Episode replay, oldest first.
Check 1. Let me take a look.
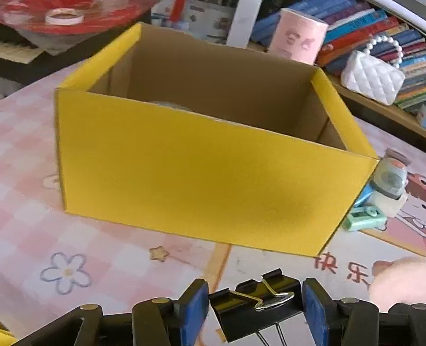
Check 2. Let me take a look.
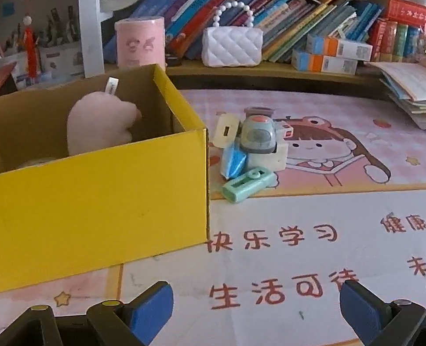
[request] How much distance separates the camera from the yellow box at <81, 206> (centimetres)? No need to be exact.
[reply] The distance between the lens and the yellow box at <81, 206> is 24 cm.
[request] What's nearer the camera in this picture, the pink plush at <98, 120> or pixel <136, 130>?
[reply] Between the pink plush at <98, 120> and pixel <136, 130>, the lens is nearest to the pink plush at <98, 120>.
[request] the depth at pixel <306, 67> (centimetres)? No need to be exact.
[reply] From where the picture was taken, pixel <306, 67> is about 68 cm away.
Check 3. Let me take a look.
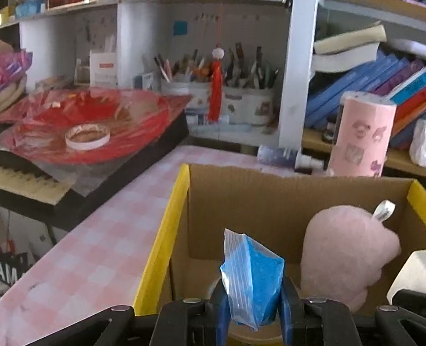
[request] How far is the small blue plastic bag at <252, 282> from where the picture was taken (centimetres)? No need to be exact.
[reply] Relative to the camera, the small blue plastic bag at <252, 282> sits at a depth of 12 cm.
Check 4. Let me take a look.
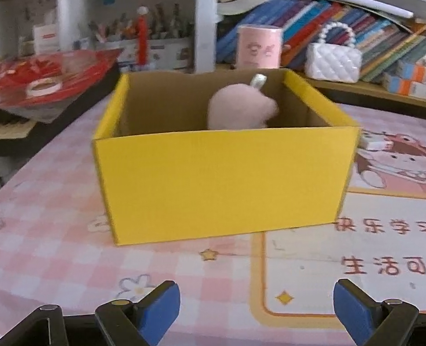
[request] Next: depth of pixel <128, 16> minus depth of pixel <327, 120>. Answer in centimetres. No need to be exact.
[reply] The depth gap between pixel <327, 120> and the farther pixel <128, 16> is 60 cm.
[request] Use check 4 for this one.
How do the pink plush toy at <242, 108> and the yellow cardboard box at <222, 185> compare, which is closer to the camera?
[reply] Measured from the camera, the closer of the pink plush toy at <242, 108> and the yellow cardboard box at <222, 185> is the yellow cardboard box.
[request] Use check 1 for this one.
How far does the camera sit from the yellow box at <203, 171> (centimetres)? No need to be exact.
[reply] The yellow box at <203, 171> lies at roughly 24 cm from the camera.
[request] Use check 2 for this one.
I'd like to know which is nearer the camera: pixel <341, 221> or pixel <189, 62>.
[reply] Weighing pixel <341, 221> against pixel <189, 62> for camera distance, the nearer is pixel <341, 221>.
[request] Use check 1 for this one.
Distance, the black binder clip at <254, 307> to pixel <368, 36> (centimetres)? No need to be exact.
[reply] Between the black binder clip at <254, 307> and pixel <368, 36>, the distance is 66 cm.
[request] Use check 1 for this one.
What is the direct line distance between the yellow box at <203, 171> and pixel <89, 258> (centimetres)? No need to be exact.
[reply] As the crow flies, the yellow box at <203, 171> to pixel <89, 258> is 11 cm.
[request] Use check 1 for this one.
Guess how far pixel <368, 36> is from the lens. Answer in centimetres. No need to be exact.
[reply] The z-distance from the camera to pixel <368, 36> is 59 cm.
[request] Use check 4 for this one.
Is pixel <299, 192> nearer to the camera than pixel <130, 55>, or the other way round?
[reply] In the comparison between pixel <130, 55> and pixel <299, 192>, the closer to the camera is pixel <299, 192>.
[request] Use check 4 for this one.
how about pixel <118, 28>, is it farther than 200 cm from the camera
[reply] nope
